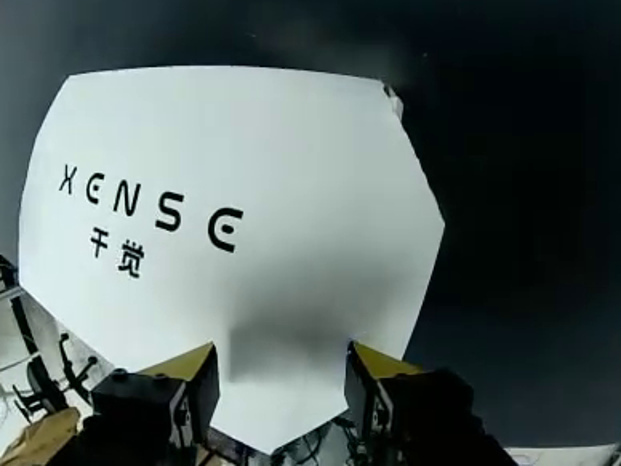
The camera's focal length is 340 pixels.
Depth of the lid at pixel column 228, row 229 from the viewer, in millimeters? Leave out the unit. 127
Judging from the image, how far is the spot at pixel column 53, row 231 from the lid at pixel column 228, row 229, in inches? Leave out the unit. 5.0
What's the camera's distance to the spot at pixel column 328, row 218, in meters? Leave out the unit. 0.118
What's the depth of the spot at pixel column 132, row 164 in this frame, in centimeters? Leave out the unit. 14.3
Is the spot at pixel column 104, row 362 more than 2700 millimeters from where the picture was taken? no
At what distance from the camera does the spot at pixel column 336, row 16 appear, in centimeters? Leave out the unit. 13.5
